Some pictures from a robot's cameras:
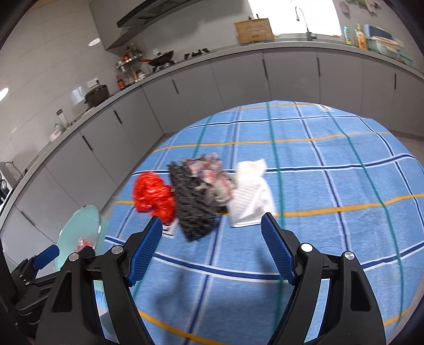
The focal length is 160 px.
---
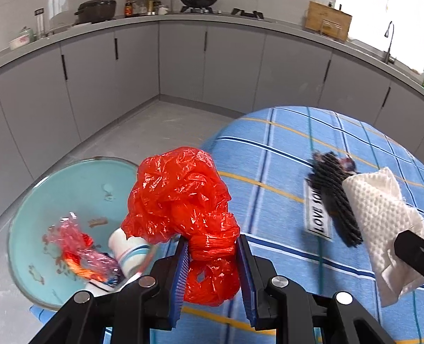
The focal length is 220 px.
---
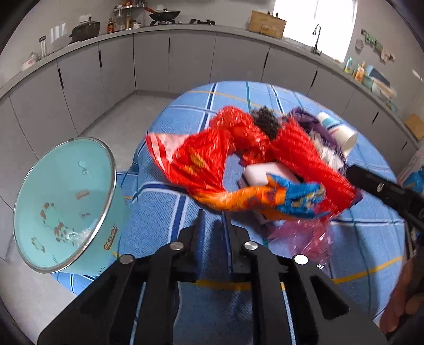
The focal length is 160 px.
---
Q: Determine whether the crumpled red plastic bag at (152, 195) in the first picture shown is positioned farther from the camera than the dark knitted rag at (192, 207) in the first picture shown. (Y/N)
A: Y.
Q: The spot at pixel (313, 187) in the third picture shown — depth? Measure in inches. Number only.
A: 3.9
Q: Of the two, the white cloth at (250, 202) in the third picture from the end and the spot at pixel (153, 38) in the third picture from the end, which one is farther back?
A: spot at pixel (153, 38) in the third picture from the end
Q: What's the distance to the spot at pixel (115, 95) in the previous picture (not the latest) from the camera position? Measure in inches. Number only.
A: 51.6
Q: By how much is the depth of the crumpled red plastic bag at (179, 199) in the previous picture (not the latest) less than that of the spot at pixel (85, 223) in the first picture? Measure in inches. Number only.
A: 10.0
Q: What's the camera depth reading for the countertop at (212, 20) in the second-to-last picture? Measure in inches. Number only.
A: 47.1
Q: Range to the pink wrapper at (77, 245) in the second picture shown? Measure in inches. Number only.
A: 10.8
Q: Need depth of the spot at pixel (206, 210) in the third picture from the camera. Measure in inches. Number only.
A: 5.6
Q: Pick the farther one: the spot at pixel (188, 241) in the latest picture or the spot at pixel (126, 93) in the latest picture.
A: spot at pixel (126, 93) in the latest picture
